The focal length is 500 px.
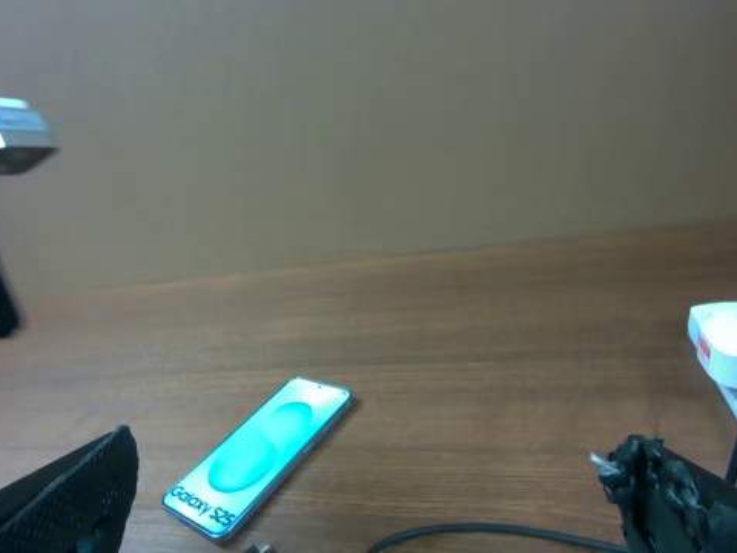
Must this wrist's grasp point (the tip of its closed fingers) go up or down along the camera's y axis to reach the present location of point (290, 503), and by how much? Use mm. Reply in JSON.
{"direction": "down", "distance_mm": 112}

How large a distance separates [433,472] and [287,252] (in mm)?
423

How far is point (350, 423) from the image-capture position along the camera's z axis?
1.241 ft

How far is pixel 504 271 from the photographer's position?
549mm

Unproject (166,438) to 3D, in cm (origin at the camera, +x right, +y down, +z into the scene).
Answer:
(-16.5, 13.2, 40.9)

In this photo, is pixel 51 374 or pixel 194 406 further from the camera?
pixel 51 374

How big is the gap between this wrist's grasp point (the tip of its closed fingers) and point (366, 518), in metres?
0.233

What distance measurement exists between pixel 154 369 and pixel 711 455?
0.480 m

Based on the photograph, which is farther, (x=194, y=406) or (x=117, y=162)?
(x=117, y=162)

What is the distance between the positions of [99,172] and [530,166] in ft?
1.871

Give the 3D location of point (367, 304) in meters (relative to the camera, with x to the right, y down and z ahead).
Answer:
(0.000, 0.031, 0.546)

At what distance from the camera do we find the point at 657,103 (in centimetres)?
50.7

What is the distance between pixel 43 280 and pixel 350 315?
573mm

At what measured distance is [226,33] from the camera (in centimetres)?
56.5

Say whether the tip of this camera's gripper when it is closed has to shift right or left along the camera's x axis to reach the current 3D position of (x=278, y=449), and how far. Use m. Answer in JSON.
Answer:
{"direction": "left", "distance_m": 0.066}

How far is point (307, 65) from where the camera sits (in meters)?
0.564

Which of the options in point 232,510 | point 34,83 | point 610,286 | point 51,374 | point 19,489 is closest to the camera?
point 19,489

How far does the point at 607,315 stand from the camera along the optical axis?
0.432 meters

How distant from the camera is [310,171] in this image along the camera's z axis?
62.1 centimetres

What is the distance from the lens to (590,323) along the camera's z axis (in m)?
0.426

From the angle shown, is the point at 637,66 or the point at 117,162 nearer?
the point at 637,66

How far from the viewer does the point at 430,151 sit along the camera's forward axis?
579mm

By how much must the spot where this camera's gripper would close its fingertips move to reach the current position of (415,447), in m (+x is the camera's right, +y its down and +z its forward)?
(0.031, 0.083, 0.247)

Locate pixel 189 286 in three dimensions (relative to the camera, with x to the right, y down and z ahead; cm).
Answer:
(-25.2, 1.4, 70.8)

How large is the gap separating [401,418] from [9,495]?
1.056 ft

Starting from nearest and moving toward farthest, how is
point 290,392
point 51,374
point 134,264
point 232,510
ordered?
point 232,510 < point 290,392 < point 51,374 < point 134,264

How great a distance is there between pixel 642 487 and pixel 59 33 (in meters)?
0.746
